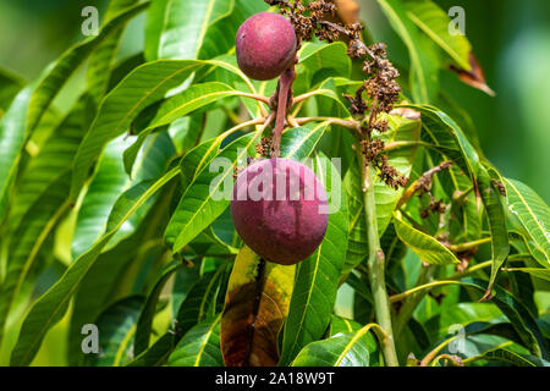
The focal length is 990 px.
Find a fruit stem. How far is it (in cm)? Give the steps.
Position in the image: (375, 262)
Edges: (358, 144), (390, 364)
Size in the image = √((390 - 358)² + (364 - 144)²) = 222 px
Real size ≈ 17.8 cm
Depth = focal length · real size / size in the image = 990 · 17.8 / 222 = 79.4 cm
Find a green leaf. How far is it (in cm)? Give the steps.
Position in the image: (317, 273)
Edges: (287, 363), (336, 170)
Size in the image = √((336 - 287)² + (363 - 170)²) = 199 px
Real size ≈ 15.7 cm
Depth = focal length · real size / size in the image = 990 · 15.7 / 199 = 78.1 cm
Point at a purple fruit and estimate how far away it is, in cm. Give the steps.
Position in the image: (280, 210)
Edges: (260, 161), (300, 260)
Size in the image = √((300 - 260)² + (260 - 161)²) = 107 px
Real size ≈ 7.1 cm
Depth = focal length · real size / size in the image = 990 · 7.1 / 107 = 65.7 cm
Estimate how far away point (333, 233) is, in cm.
77.5
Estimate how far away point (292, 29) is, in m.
0.703
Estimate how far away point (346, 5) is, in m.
0.851
